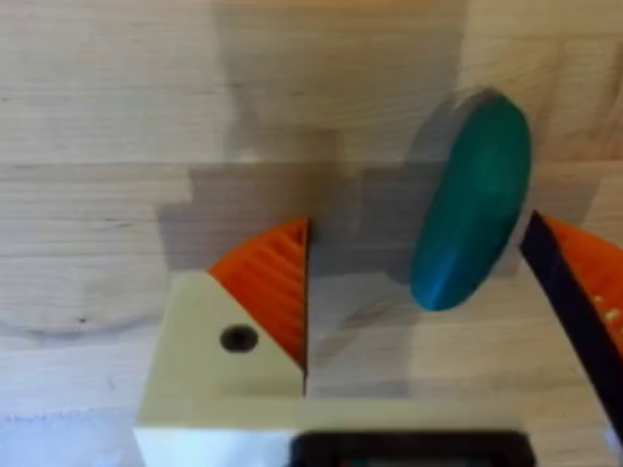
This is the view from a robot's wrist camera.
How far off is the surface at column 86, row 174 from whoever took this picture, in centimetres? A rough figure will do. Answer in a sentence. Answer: The distance from the camera to the surface at column 86, row 174 is 14 centimetres.
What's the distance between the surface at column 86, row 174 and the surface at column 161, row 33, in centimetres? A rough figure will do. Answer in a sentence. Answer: The surface at column 86, row 174 and the surface at column 161, row 33 sit about 5 centimetres from each other.
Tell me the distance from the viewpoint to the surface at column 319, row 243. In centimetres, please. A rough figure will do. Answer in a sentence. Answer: In this image, the depth of the surface at column 319, row 243 is roughly 17 centimetres.
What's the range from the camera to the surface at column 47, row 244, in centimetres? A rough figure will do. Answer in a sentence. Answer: The distance from the camera to the surface at column 47, row 244 is 15 centimetres.
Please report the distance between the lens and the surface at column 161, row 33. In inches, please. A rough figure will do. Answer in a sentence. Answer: Relative to the camera, the surface at column 161, row 33 sits at a depth of 5 inches.
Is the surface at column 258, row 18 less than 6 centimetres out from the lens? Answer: No
